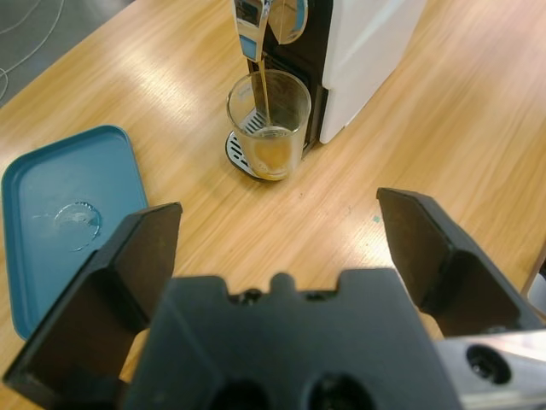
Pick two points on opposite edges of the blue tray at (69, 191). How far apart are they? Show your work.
Real size ≈ 20.6 cm
Edges: (7, 264), (126, 133)
Size in pixels = √((126 − 7)² + (264 − 133)²) = 177 px
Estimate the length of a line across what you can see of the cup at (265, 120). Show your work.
Real size ≈ 10.1 cm
Edges: (255, 174), (275, 70)
Size in pixels = √((275 − 255)² + (174 − 70)²) = 106 px
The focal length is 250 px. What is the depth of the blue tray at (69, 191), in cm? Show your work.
Distance = focal length × real size ÷ size in pixels = 250 × 20.6 ÷ 177 = 29.1 cm
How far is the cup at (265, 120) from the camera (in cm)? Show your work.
Distance = focal length × real size ÷ size in pixels = 250 × 10.1 ÷ 106 = 23.8 cm
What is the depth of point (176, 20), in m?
0.40
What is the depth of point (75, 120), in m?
0.35
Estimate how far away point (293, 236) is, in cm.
29.5
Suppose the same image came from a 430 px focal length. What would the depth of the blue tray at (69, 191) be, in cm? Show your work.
Distance = focal length × real size ÷ size in pixels = 430 × 20.6 ÷ 177 = 50.0 cm
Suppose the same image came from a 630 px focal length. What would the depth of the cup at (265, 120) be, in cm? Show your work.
Distance = focal length × real size ÷ size in pixels = 630 × 10.1 ÷ 106 = 60.0 cm
